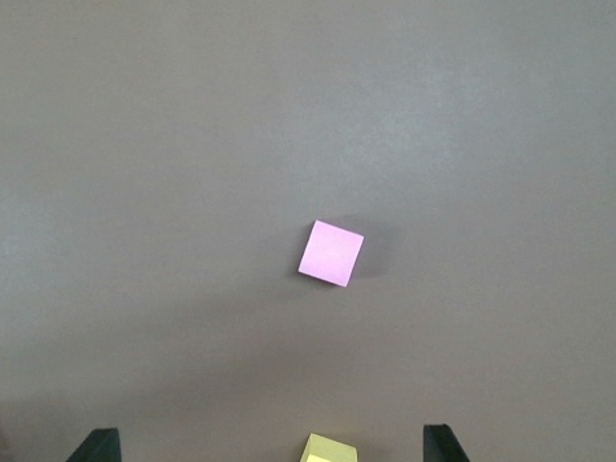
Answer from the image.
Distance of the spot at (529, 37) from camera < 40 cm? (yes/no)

no

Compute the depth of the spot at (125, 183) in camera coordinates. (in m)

0.652 m

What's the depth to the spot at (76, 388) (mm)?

668 mm

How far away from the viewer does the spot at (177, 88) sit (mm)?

643 mm

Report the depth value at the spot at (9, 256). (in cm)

66.1 cm

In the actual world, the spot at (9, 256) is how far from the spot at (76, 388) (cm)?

19.2 cm

